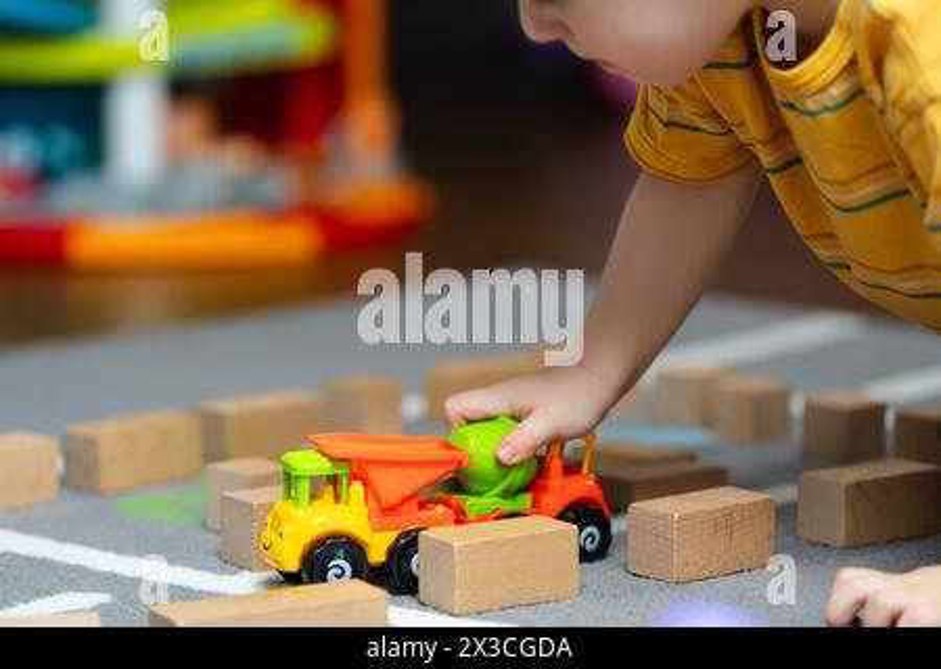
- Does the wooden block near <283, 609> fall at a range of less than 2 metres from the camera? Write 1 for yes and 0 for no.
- 1
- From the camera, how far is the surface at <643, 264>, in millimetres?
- Looks like 1620 millimetres.
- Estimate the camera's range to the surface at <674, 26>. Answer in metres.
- 1.406 metres.
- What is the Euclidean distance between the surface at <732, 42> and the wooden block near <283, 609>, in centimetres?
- Somewhere around 41.4 centimetres.
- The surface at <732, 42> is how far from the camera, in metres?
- Roughly 1.484 metres from the viewpoint.
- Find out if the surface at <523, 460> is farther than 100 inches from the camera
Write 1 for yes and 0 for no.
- 0
